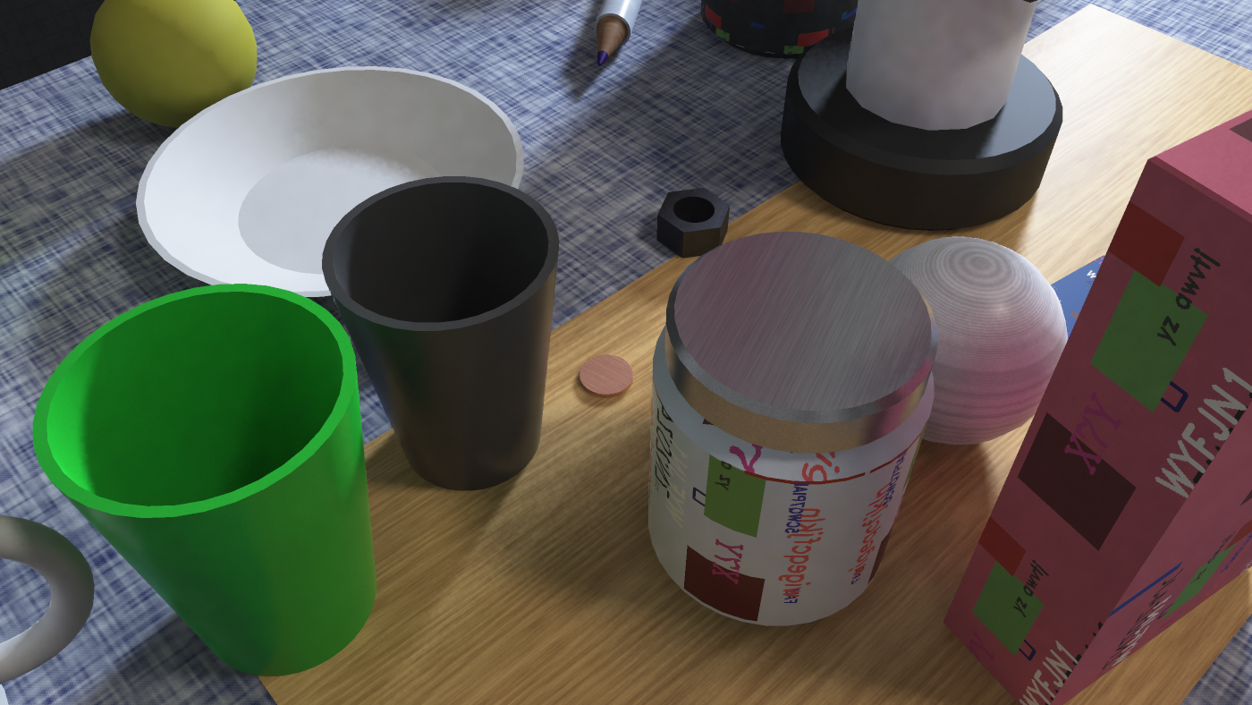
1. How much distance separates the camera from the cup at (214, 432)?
11.4 inches.
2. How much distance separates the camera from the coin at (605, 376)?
14.5 inches.
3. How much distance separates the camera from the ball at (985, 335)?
12.0 inches.
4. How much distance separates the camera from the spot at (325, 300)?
15.7 inches.
